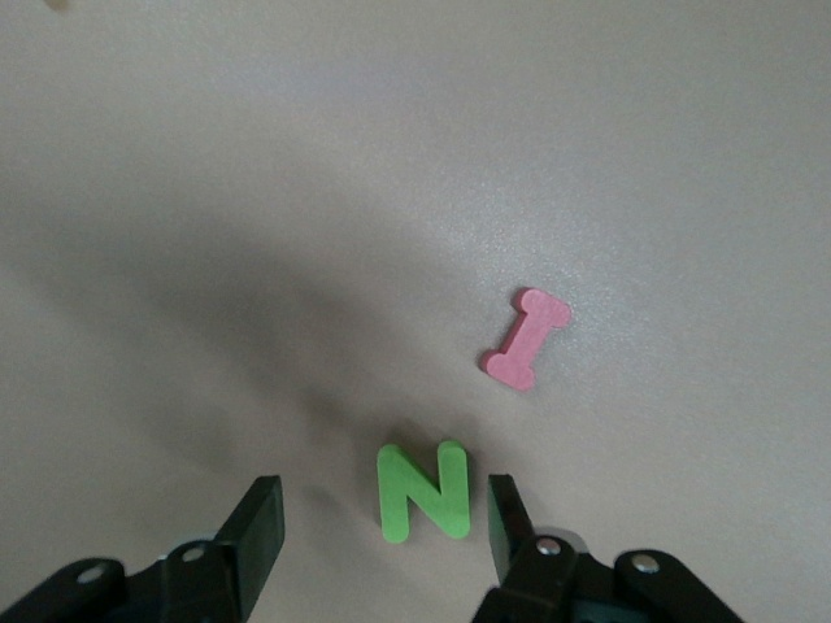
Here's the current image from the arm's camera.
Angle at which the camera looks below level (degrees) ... 85
